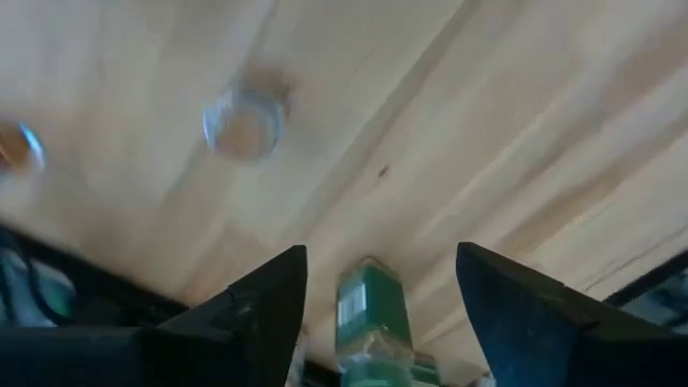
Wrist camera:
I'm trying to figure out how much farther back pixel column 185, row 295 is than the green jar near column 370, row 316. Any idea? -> Approximately 9.4 centimeters.
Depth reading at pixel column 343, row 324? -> Approximately 25.5 centimeters.
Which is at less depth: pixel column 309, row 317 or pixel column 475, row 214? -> Pixel column 475, row 214.
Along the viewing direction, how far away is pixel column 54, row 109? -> Approximately 23.6 centimeters.
